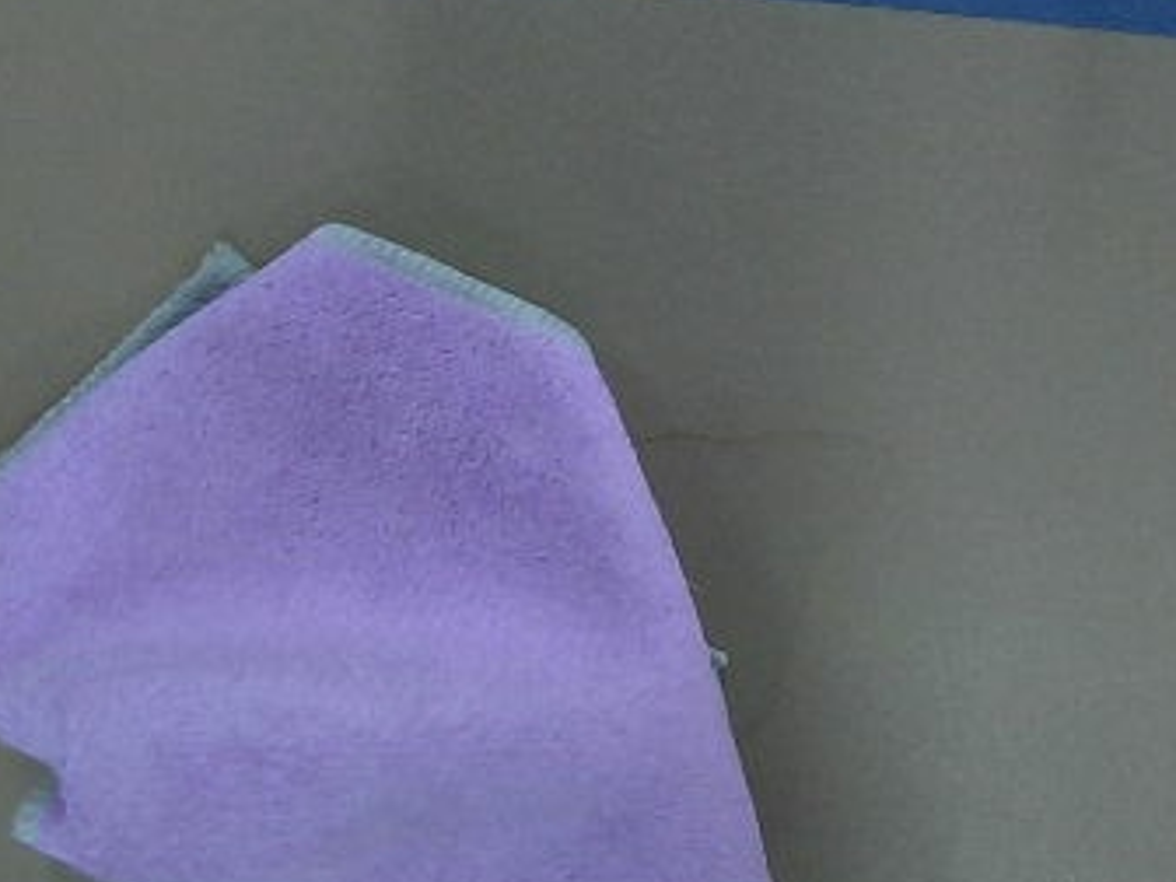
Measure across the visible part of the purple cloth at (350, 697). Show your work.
Physical size ≈ 14.2 cm
Edge pixels: (22, 829), (678, 567)
Size in the image = √((678 − 22)² + (829 − 567)²) = 706 px
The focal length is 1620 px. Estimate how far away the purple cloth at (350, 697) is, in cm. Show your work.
Distance from the camera = focal length × physical size / size in the image = 1620 × 14.2 / 706 = 32.6 cm
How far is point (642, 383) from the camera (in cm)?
32.8
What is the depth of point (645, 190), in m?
0.325
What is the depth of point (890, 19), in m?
0.316
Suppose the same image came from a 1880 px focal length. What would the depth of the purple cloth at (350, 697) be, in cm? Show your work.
Distance from the camera = focal length × physical size / size in the image = 1880 × 14.2 / 706 = 37.8 cm
